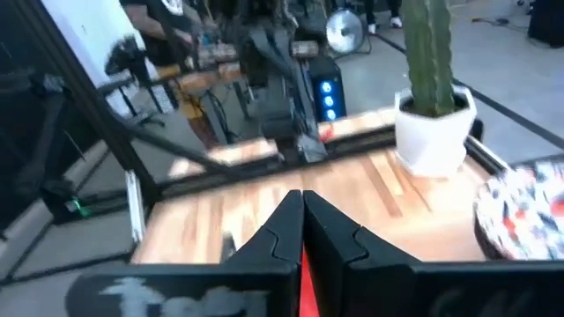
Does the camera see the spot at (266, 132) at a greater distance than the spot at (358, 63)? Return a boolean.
false
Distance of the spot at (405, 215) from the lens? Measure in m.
approximately 0.5 metres
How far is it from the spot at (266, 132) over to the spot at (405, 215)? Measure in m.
approximately 0.3 metres
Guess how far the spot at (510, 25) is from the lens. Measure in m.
approximately 2.9 metres
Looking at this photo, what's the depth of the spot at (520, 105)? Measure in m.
approximately 1.9 metres
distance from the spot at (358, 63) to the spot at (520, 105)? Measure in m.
approximately 1.7 metres
